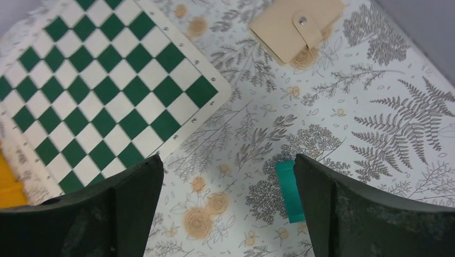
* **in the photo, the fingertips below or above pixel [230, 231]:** above
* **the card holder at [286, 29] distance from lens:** 12.1 in
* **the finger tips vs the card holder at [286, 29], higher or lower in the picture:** lower
